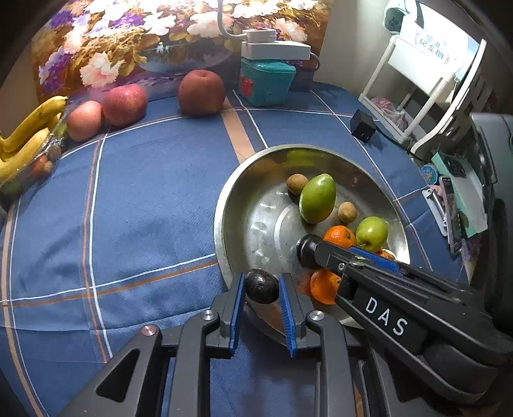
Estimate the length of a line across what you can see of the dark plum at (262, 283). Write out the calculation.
Real size ≈ 2.3 cm
Endpoints: (262, 269), (262, 304)
Size in pixels = 304 − 269 = 35 px
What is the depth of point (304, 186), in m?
0.202
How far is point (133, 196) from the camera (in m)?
0.188
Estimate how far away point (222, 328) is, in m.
0.074
